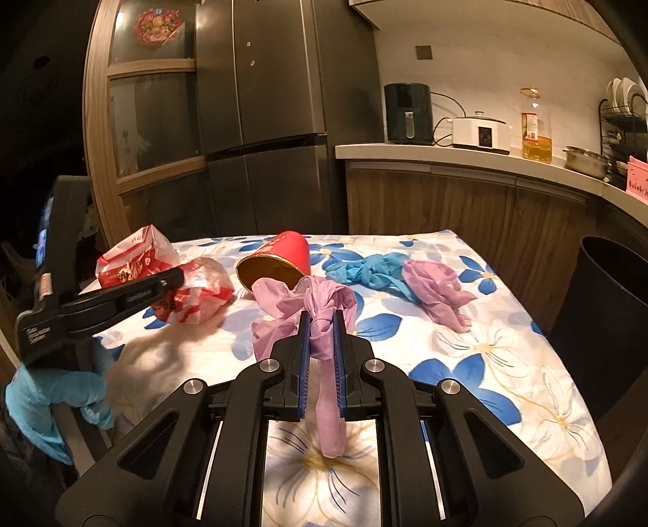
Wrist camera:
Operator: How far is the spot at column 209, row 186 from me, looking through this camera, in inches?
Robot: ~47.0 in
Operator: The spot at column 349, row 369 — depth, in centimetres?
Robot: ~7.7 cm
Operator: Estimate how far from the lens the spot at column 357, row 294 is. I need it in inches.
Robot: ~10.8 in
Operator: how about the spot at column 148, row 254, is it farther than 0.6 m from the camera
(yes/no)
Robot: No
